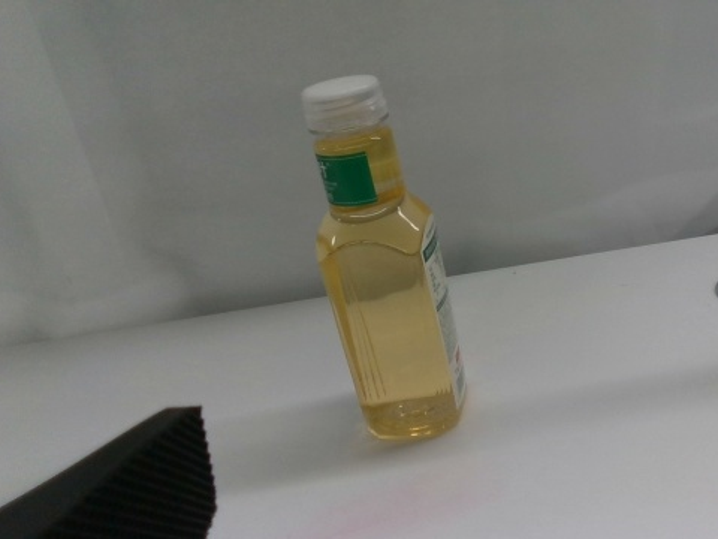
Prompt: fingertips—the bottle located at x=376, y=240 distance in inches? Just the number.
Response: 8.7

